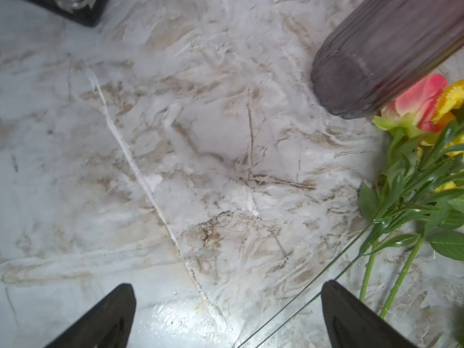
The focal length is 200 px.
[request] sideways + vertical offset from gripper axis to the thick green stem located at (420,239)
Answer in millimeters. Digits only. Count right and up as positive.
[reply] [+239, -81]
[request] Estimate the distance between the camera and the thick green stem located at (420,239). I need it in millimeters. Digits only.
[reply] 240
